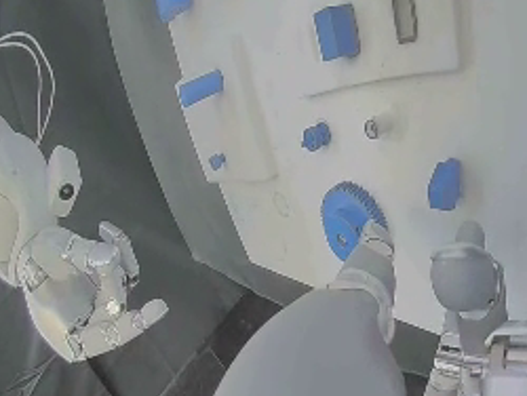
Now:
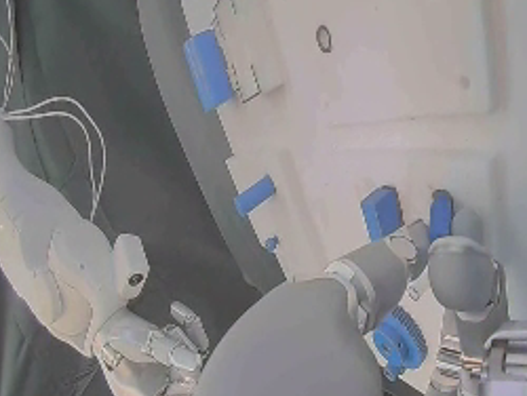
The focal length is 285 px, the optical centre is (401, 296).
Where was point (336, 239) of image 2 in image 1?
[284, 129]
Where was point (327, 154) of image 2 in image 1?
[281, 16]
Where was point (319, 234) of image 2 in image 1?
[267, 130]
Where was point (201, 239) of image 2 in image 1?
[149, 224]
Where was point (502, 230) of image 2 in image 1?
[463, 20]
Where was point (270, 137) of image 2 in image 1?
[223, 31]
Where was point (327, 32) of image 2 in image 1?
out of view
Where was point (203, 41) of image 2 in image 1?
out of view
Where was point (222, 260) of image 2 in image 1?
[171, 248]
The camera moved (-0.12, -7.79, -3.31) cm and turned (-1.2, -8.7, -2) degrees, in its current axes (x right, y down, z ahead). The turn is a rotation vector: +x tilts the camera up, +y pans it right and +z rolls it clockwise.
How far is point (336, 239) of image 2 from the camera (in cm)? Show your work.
Same point in image 1: (284, 129)
Lens distortion: too large to triangulate
Estimated depth ~ 24.5 cm
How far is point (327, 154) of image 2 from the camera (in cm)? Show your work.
Same point in image 1: (281, 16)
Lens distortion: too large to triangulate
Estimated depth ~ 18.7 cm
